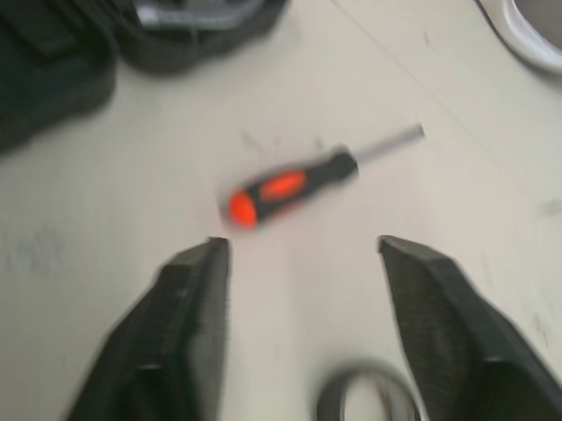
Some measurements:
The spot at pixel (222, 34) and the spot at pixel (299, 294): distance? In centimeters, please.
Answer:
16.9
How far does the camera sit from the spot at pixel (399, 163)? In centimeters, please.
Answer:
26.7
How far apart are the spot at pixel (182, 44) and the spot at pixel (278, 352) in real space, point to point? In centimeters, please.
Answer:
18.2
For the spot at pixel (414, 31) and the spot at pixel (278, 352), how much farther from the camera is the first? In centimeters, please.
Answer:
18.7
